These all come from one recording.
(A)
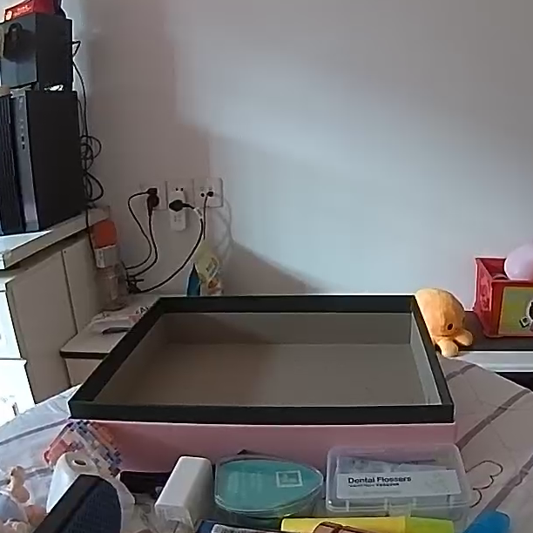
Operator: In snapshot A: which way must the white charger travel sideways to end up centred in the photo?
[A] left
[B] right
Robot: [B]
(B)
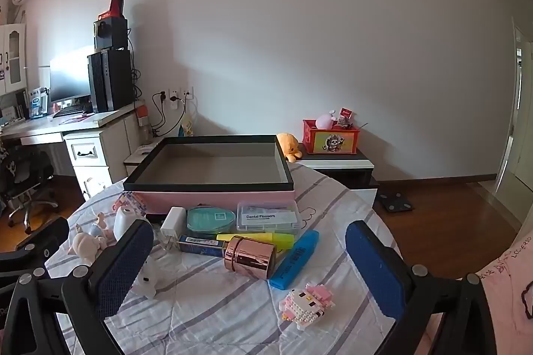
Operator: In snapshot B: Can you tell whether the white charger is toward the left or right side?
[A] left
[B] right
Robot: [A]
